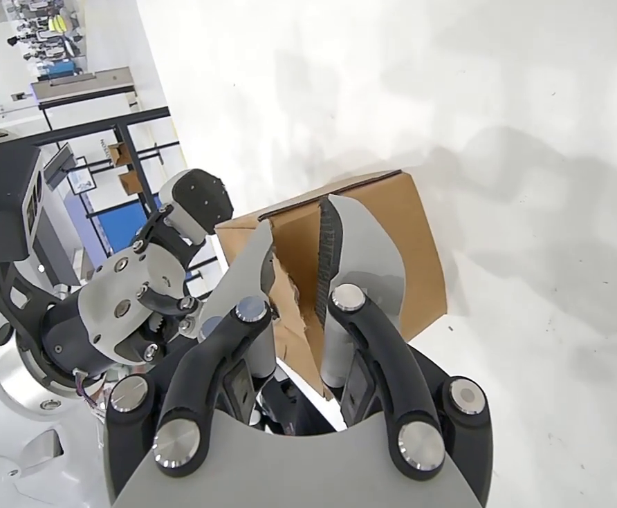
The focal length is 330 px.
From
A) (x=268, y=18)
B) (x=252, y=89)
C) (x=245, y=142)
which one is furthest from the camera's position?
(x=245, y=142)

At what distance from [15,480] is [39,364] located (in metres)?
0.098

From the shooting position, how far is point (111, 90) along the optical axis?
3.265 meters

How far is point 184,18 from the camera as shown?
1.027 ft

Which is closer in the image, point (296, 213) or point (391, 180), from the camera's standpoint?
point (296, 213)

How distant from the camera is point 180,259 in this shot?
0.252 metres

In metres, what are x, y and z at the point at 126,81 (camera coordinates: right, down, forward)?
(-1.955, -1.765, 3.315)

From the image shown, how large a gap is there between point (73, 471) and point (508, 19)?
405 mm

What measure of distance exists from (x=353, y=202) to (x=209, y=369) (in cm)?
6.5

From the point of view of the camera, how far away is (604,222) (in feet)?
0.328

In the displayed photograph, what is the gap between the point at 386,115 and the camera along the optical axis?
159mm

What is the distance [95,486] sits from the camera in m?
0.303

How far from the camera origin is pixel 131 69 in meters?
3.319

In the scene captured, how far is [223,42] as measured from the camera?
268 mm

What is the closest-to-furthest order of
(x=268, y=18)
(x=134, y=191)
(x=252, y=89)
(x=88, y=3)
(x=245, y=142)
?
(x=268, y=18) → (x=252, y=89) → (x=245, y=142) → (x=134, y=191) → (x=88, y=3)

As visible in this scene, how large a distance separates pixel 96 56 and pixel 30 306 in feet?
17.833

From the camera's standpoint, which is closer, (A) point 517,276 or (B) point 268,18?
(A) point 517,276

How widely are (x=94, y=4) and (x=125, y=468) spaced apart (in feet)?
17.183

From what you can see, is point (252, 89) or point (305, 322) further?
point (252, 89)

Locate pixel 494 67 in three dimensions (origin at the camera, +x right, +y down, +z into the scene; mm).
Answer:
(63, -63, 106)

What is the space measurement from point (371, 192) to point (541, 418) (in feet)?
0.435

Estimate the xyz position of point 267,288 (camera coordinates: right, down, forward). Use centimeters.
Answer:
(-1.5, 1.2, 10.7)

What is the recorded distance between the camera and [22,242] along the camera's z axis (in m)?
0.152
